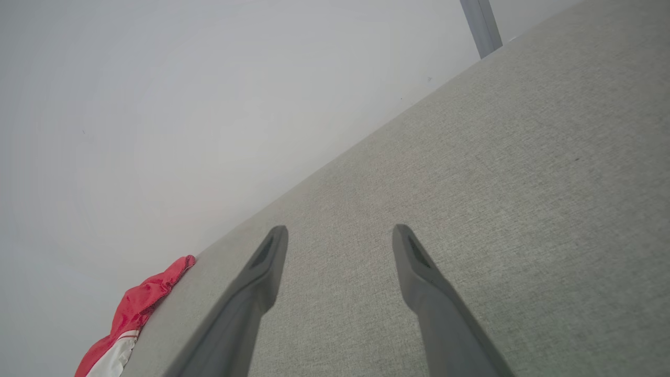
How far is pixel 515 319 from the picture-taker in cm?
14.7

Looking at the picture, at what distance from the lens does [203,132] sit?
58.2 cm

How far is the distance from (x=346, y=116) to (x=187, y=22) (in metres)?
0.349

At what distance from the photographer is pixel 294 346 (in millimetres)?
228

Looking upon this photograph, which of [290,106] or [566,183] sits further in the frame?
[290,106]

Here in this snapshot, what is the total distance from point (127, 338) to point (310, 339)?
1.546 ft

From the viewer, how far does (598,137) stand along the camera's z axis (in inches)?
7.00

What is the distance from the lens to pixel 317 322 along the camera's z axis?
0.748ft

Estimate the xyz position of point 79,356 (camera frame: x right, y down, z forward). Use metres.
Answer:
(-0.825, 0.548, 0.796)

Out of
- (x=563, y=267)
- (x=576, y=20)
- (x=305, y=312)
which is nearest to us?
(x=563, y=267)

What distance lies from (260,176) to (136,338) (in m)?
0.411

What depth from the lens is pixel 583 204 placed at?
0.520 ft

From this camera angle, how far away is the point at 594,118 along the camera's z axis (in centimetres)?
18.9

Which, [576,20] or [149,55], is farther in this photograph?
[149,55]

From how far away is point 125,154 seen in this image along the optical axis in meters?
0.601

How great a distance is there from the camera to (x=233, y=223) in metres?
0.740

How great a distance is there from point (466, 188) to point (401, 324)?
12.2 centimetres

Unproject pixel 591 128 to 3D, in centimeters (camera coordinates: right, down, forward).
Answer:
(19.1, -4.5, 18.6)

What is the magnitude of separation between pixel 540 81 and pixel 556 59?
0.041m

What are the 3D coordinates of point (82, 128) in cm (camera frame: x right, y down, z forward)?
(-55.8, -13.4, 55.9)

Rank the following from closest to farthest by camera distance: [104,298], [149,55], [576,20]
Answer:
1. [576,20]
2. [149,55]
3. [104,298]

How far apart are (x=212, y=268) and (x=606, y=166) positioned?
0.511 meters

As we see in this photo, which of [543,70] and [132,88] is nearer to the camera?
[543,70]
